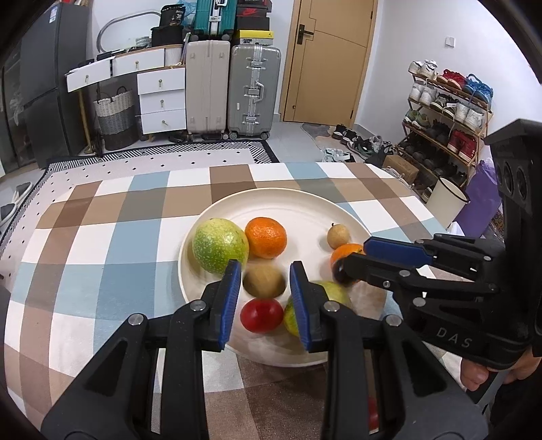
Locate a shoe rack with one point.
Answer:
[450, 88]

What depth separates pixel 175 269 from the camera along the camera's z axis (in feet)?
0.69

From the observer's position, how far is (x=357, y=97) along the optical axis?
6.999ft

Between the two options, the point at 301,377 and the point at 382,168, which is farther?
the point at 382,168

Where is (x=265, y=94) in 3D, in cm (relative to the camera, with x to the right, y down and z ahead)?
(-0.3, -91.9, 144.6)

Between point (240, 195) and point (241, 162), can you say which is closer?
point (240, 195)

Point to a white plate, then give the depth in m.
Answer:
[305, 203], 0.286 m

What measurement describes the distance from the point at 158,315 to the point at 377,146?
2.14m

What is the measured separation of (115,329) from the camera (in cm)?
14.1

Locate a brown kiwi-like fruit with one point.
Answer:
(263,282)

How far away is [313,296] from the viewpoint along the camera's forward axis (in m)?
0.09

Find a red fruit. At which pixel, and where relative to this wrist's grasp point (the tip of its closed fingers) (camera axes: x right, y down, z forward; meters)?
[262, 315], offset (-0.002, 0.048, 0.024)

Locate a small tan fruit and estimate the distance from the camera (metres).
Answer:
(338, 236), 0.234 metres

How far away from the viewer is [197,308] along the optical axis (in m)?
0.07

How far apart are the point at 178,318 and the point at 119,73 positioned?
1826 mm

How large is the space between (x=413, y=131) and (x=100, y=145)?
9.714 ft

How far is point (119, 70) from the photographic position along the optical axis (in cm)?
101.2

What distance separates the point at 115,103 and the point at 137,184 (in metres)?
1.57

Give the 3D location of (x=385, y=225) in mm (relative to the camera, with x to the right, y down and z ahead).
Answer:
(198, 21, 303)

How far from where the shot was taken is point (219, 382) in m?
0.13

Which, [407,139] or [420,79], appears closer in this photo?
[420,79]

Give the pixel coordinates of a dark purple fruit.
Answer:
[339,271]

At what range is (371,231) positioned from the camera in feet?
0.95
